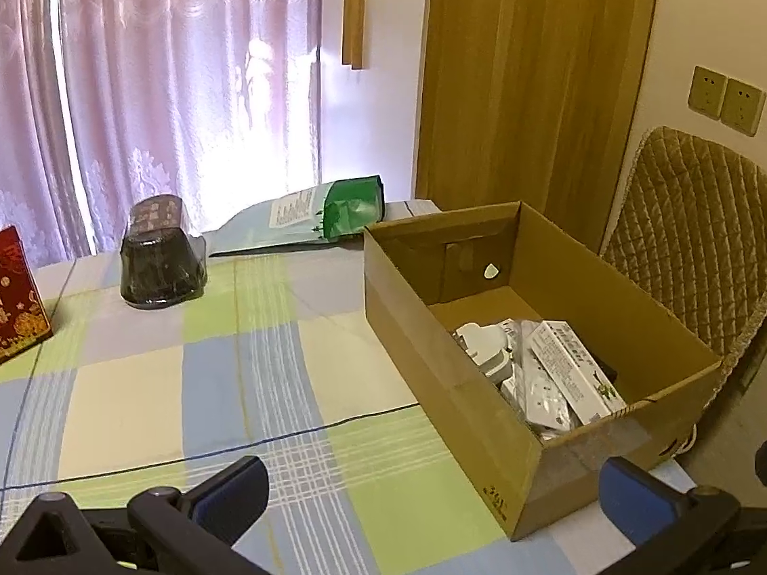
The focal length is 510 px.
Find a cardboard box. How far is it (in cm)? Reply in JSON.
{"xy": [486, 265], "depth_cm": 64.8}
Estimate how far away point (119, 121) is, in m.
1.224
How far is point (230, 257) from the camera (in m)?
0.704
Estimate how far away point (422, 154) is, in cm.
84.4
